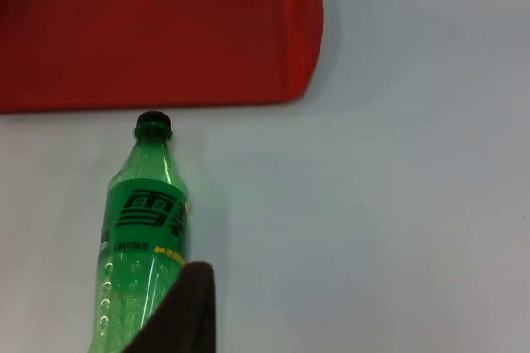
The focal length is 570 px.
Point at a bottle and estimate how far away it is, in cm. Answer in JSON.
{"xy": [143, 237], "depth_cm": 37.8}
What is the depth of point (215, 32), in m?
0.603
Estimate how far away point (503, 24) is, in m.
0.594
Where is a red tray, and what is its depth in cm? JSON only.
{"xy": [208, 24], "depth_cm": 61.2}
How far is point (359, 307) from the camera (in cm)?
40.1
